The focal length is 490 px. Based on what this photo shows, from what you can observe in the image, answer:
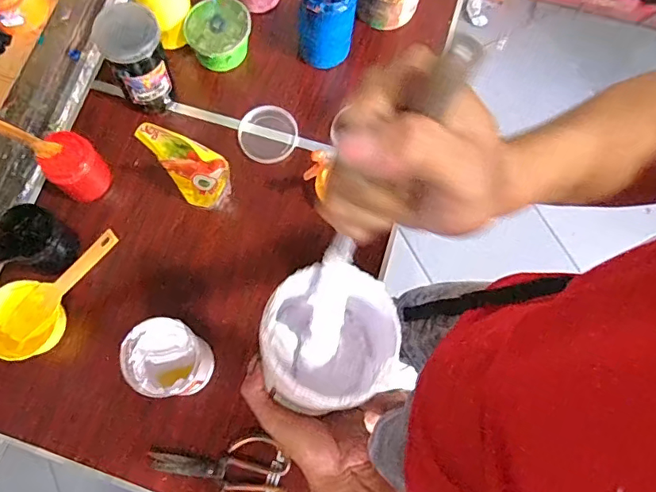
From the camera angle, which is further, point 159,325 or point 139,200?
point 139,200

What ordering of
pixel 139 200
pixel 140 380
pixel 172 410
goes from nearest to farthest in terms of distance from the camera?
pixel 140 380 → pixel 172 410 → pixel 139 200

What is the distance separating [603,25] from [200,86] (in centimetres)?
157.8

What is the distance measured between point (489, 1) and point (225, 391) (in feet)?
5.358

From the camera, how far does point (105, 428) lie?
2.255 ft

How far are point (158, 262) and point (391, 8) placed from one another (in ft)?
1.921

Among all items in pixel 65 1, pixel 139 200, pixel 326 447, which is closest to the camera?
pixel 326 447

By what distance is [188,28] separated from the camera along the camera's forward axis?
817mm

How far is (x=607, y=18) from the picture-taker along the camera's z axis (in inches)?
71.32

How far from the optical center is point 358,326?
1.368 ft

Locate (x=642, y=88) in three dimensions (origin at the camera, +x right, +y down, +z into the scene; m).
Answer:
(0.199, -0.101, 0.345)

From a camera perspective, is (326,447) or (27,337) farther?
(27,337)

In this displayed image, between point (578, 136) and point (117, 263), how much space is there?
70.0cm

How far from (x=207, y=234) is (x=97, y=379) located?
287 millimetres

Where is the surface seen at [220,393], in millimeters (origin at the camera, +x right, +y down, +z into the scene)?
(-167, 226, 723)

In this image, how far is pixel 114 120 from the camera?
827mm

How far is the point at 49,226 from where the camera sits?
71.0cm

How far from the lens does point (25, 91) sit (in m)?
1.523

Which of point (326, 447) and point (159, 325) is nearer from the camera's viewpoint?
point (326, 447)

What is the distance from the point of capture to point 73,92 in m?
1.496

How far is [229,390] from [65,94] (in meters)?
1.215

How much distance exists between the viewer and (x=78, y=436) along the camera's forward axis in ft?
2.209

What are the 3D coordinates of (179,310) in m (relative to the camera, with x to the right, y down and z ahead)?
(-0.241, 0.104, 0.753)
